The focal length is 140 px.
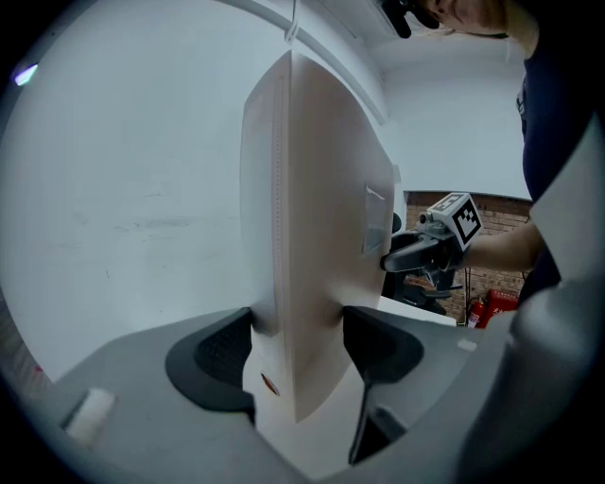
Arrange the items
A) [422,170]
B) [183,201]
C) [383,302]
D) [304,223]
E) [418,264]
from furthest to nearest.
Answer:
[422,170], [383,302], [183,201], [418,264], [304,223]

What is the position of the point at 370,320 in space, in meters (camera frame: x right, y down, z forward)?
(0.034, 0.040, 0.061)

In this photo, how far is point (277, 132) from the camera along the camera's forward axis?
1.82 inches

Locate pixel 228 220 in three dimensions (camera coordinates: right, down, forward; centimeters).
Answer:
(-21.1, -5.6, 38.3)

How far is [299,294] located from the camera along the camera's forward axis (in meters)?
0.063

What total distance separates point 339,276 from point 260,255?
0.170 ft

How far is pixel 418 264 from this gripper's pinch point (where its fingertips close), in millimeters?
166

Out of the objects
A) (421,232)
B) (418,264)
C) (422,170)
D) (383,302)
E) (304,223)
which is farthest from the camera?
(422,170)

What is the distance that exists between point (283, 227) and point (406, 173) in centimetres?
174.4

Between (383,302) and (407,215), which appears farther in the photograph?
(407,215)

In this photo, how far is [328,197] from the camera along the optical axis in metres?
0.068

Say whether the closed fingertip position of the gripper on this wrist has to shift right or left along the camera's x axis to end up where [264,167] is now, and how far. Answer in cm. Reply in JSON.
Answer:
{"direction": "left", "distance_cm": 2.3}

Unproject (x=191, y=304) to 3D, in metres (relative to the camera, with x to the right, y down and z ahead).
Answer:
(-0.316, 0.187, 0.329)

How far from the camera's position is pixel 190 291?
0.327 meters

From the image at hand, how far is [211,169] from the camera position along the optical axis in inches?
12.89

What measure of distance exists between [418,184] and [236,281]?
172.5 cm

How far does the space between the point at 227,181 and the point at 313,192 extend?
1.311 ft

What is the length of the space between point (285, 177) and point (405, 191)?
1.722 meters

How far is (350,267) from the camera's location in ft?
0.314

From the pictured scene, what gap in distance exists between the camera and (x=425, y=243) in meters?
0.173

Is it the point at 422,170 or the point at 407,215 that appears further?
the point at 407,215

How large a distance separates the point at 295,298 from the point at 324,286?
21 millimetres

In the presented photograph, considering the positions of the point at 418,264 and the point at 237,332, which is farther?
the point at 418,264

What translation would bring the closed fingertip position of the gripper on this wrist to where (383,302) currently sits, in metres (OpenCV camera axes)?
(0.308, 0.189, 0.369)

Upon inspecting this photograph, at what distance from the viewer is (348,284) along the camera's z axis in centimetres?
9.7

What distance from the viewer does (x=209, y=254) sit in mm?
358

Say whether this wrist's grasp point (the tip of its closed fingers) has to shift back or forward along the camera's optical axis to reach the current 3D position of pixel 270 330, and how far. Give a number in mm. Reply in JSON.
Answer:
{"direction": "back", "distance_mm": 44}
